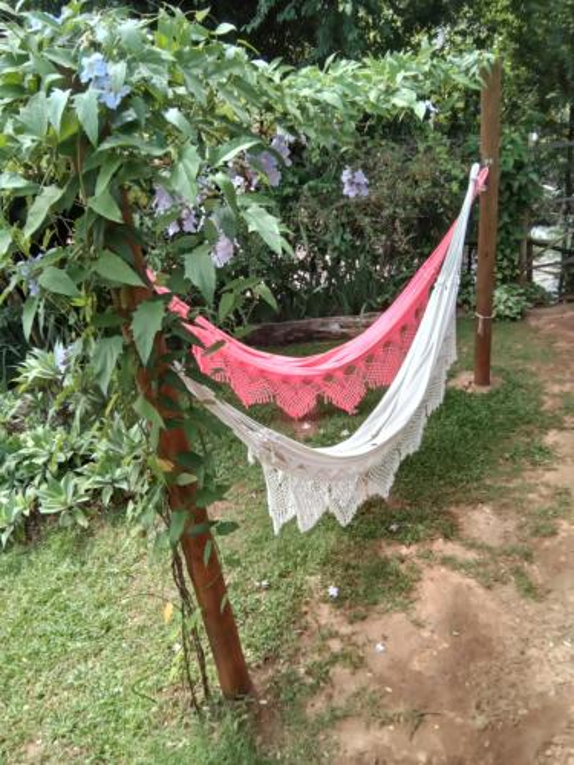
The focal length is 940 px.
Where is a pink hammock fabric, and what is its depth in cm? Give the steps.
Pixel: (319, 367)
Edge pixels: (205, 374), (420, 322)
Size in pixels = √((420 - 205)² + (374 - 322)²) = 221 px
Actual size ≈ 102.2 cm
Depth = focal length · actual size / size in pixels = 940 · 102.2 / 221 = 434.7 cm
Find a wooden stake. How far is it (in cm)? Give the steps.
Pixel: (196, 543)
Edge pixels: (123, 195), (238, 695)
Size in pixels = √((238 - 123)² + (695 - 195)²) = 513 px
Actual size ≈ 167.8 cm
Depth = focal length · actual size / size in pixels = 940 · 167.8 / 513 = 307.5 cm
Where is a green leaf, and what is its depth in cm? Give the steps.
Pixel: (147, 326)
Edge pixels: (143, 361), (152, 300)
Size in pixels = √((152 - 143)² + (361 - 300)²) = 62 px
Actual size ≈ 15.9 cm
Depth = focal length · actual size / size in pixels = 940 · 15.9 / 62 = 241.1 cm
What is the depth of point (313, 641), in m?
3.543
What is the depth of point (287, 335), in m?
6.401
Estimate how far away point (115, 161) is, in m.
2.302
